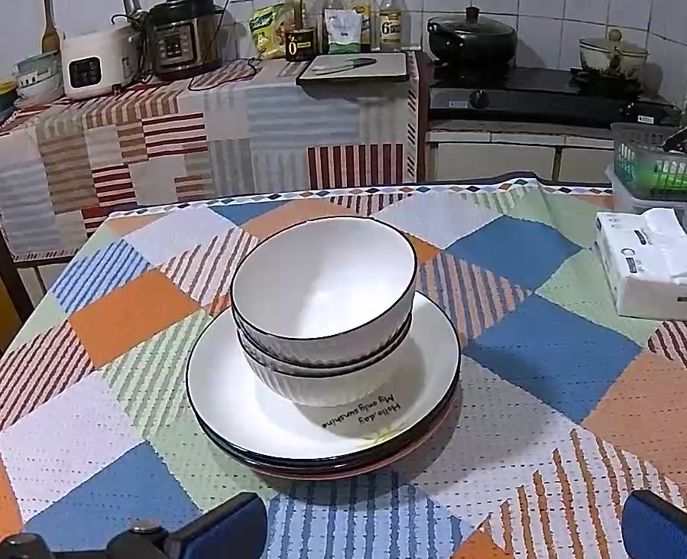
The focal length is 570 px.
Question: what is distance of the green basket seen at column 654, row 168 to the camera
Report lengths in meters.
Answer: 0.572 meters

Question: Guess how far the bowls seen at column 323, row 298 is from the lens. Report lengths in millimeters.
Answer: 404 millimeters

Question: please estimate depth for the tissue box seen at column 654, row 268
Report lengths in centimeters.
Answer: 47.1 centimeters

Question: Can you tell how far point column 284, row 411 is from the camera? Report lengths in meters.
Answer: 0.402 meters

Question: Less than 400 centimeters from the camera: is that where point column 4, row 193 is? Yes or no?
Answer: yes

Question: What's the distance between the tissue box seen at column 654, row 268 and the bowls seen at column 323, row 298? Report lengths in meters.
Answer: 0.307 meters

